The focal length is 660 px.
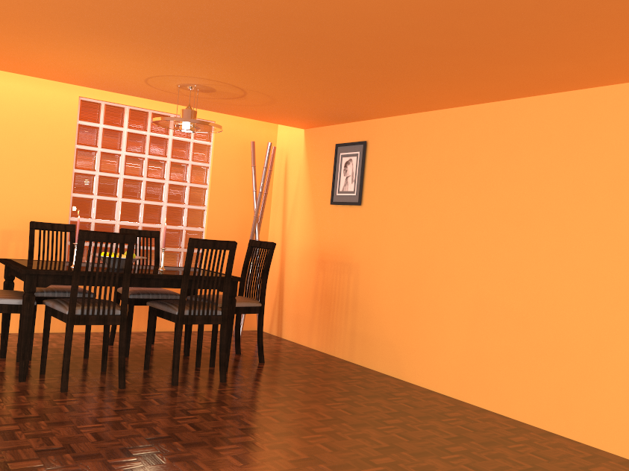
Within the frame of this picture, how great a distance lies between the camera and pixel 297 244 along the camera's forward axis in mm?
5334

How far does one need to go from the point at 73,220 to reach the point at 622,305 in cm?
366

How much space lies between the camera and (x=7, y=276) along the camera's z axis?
3.81m

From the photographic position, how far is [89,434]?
8.70 ft

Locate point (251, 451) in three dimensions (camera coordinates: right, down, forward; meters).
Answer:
(-0.25, 0.86, 2.61)

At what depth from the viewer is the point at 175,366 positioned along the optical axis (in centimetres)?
357

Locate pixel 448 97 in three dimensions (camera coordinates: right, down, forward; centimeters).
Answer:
(76, -78, 373)

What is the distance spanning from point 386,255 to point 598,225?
155cm

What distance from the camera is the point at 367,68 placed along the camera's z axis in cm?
326

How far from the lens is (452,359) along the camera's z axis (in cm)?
387

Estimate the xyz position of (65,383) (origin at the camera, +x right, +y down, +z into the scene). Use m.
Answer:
(-1.22, 0.73, 3.24)

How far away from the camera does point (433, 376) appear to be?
3.98 meters

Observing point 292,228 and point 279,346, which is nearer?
point 279,346

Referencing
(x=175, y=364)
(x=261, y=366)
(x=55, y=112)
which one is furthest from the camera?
(x=55, y=112)

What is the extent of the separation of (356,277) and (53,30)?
99.4 inches

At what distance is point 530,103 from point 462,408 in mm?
1691

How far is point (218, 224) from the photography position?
5455mm

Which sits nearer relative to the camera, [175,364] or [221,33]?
[221,33]

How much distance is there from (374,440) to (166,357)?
1.84m

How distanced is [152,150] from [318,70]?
7.11 feet

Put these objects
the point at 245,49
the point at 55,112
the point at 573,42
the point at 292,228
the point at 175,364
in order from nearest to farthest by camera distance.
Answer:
the point at 573,42 < the point at 245,49 < the point at 175,364 < the point at 55,112 < the point at 292,228

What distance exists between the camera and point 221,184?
17.9 ft

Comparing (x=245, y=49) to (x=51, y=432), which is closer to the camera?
(x=51, y=432)
